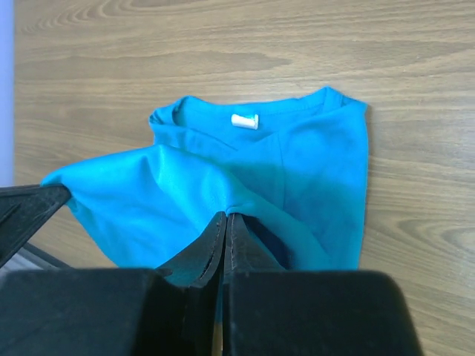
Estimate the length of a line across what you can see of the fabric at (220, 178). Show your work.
True size ≈ 26.9 cm
Edges: (45, 178), (366, 178)
Size in the image = 366 − 45 = 321 px
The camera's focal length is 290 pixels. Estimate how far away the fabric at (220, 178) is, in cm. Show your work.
Depth = focal length × true size ÷ size in the image = 290 × 26.9 ÷ 321 = 24.3 cm
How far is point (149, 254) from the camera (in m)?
0.241
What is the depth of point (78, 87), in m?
0.433
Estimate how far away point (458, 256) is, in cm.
21.2
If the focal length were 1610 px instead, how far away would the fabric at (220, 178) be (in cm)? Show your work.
Depth = focal length × true size ÷ size in the image = 1610 × 26.9 ÷ 321 = 134.9 cm
